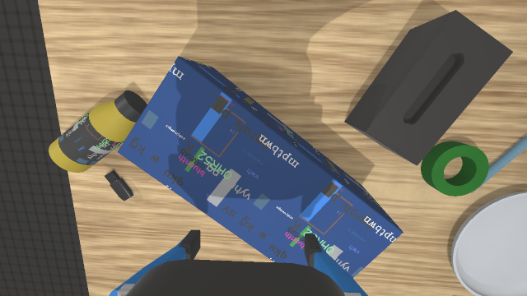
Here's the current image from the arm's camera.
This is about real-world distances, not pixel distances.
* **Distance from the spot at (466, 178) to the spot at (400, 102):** 5.5 inches
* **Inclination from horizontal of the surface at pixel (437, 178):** 0 deg
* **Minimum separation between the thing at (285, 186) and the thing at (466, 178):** 2.6 inches
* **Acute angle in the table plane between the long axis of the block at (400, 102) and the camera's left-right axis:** 58 deg
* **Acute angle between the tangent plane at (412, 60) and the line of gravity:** 1 deg
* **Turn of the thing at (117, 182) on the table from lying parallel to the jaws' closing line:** 58 deg
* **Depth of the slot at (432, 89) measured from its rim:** 0.4 inches
